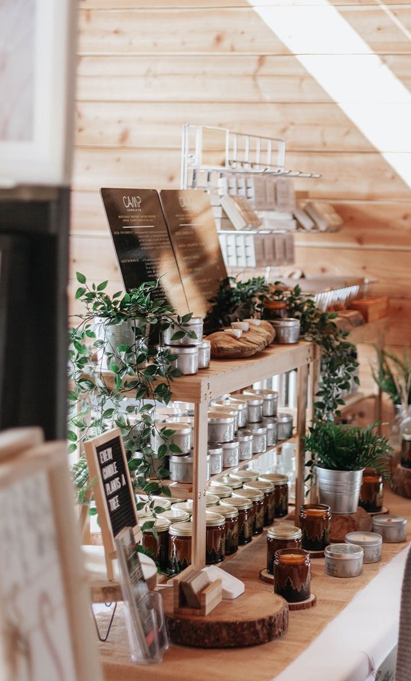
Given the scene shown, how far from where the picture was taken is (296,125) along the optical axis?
13.4 feet

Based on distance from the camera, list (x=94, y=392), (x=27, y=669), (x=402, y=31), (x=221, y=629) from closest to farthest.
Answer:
(x=27, y=669) < (x=221, y=629) < (x=94, y=392) < (x=402, y=31)

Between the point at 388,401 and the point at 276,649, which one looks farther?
the point at 388,401

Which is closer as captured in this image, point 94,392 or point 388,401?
point 94,392

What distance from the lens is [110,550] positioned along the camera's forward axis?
1.71 metres

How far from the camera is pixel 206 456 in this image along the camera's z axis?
6.85ft

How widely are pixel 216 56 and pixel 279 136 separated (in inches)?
18.8

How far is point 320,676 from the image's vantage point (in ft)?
5.60

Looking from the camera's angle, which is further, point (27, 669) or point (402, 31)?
point (402, 31)

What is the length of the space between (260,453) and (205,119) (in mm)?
2189

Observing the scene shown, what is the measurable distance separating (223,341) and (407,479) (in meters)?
1.12

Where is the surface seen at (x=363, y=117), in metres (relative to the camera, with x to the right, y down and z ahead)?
(0.69, -0.97, 3.99)

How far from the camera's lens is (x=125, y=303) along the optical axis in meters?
2.08

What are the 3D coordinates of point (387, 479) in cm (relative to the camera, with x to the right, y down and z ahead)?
(54, 41, 272)

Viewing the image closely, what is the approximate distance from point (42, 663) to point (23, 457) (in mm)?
175

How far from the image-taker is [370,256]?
13.3ft

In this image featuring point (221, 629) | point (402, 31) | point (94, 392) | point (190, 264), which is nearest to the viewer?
point (221, 629)

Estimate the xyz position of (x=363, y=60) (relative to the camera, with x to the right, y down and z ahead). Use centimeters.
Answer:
(68, -121, 395)

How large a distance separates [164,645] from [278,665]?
0.22 metres

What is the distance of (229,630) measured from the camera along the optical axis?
181 cm

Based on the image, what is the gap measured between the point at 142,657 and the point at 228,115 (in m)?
2.99

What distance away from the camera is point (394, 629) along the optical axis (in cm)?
199

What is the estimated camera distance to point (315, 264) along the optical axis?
13.5 feet
